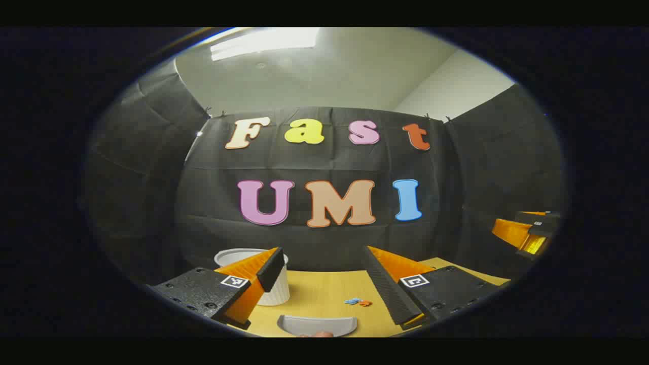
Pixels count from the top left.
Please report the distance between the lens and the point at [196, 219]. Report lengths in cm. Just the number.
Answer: 59.2
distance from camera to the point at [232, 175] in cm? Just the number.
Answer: 65.0
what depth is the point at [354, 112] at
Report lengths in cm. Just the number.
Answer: 73.6
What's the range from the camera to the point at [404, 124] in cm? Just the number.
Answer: 72.1
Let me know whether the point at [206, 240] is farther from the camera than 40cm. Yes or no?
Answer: yes
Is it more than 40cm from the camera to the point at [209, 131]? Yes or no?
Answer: yes
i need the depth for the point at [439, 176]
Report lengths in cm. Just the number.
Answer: 66.8
